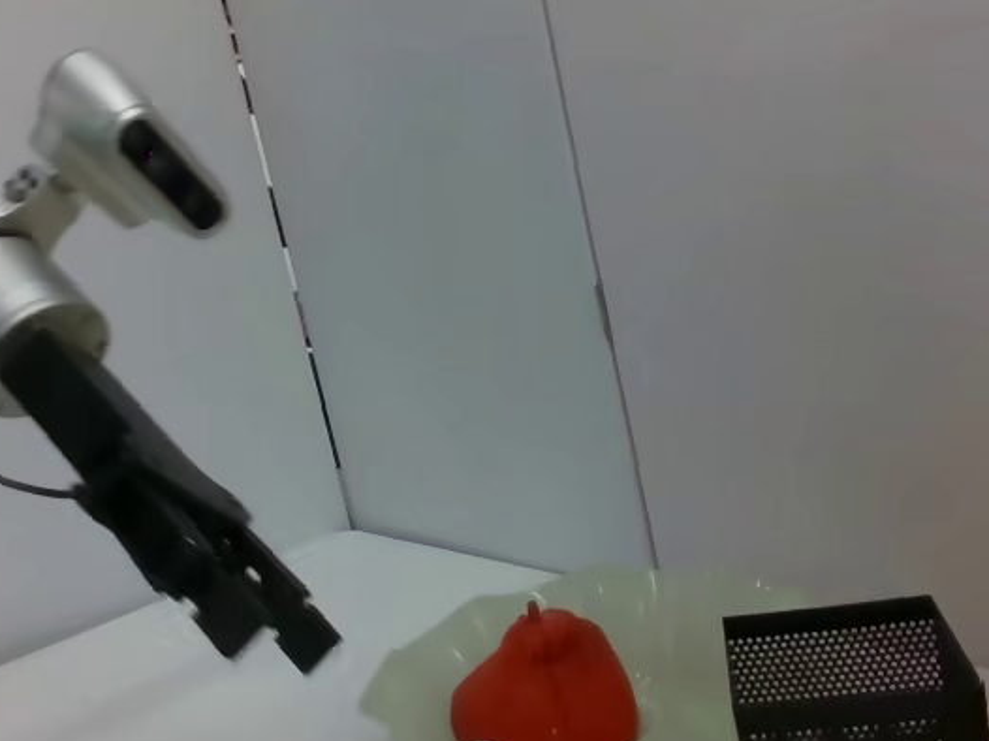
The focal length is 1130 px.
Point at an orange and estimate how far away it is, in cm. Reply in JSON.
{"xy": [548, 693], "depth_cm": 53.2}
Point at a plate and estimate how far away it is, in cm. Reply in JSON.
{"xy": [401, 685], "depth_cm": 56.6}
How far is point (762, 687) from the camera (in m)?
0.41
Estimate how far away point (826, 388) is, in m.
0.58
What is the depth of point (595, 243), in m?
0.69
